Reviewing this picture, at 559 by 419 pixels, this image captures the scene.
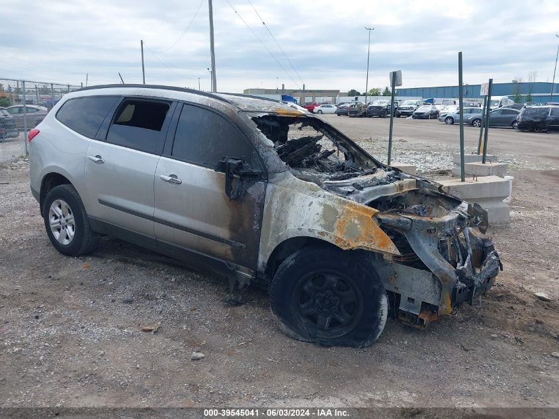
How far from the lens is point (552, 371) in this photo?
366 centimetres

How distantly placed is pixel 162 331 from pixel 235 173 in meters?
1.43

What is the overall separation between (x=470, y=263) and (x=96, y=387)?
2966 millimetres

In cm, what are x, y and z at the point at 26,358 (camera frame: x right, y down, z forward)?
(-182, 107, 358)

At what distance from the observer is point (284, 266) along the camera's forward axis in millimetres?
3889

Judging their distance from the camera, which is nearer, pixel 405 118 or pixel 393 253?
pixel 393 253

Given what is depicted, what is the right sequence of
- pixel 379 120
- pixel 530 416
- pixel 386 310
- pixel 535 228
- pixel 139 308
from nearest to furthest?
pixel 530 416
pixel 386 310
pixel 139 308
pixel 535 228
pixel 379 120

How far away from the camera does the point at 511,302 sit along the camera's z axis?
4777 millimetres

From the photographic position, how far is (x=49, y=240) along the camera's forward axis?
6.09 meters

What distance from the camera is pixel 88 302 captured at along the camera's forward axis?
15.0 ft

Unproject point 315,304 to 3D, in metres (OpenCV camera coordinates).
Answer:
(0.28, 0.74, 3.86)

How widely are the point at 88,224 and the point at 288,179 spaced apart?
253 cm

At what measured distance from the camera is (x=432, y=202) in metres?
4.82

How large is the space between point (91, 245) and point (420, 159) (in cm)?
1102

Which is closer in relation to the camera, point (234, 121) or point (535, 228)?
point (234, 121)

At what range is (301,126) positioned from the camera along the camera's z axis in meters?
5.16

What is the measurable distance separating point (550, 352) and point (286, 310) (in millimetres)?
2116

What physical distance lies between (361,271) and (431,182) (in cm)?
184

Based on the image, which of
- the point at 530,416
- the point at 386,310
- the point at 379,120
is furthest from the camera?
the point at 379,120

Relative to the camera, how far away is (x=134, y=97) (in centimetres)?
504

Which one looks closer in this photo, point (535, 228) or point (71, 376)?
point (71, 376)

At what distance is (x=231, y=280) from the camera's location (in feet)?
14.5

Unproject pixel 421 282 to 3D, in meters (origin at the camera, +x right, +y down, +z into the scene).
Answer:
(1.07, 0.55, 3.72)
